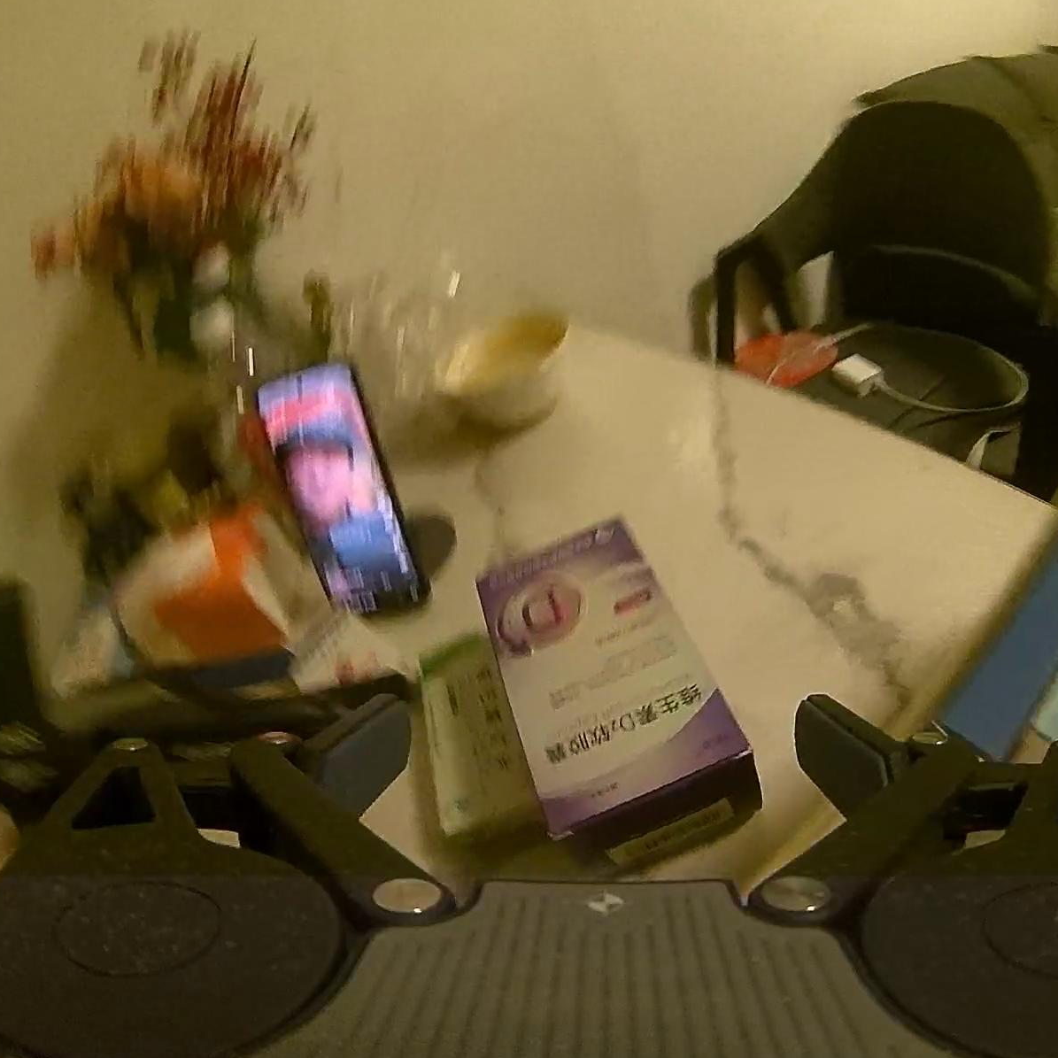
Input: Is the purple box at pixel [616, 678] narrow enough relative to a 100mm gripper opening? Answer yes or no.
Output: yes
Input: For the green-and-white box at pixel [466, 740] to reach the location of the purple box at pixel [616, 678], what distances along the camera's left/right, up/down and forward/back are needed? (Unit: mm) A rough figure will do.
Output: right: 68, then up: 41, then back: 53
